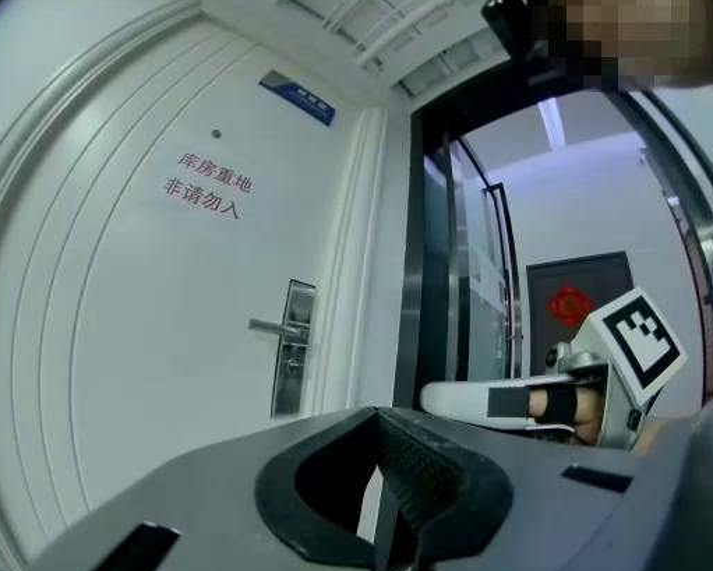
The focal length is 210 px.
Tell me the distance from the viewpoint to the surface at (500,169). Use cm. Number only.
364

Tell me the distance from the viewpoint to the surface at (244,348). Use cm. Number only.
42

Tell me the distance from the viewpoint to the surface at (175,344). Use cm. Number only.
33

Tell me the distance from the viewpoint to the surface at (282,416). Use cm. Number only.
43

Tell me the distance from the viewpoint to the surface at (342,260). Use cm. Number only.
59

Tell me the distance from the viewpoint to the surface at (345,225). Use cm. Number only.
63

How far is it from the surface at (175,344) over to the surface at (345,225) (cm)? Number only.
52

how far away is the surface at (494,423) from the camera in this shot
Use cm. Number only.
9

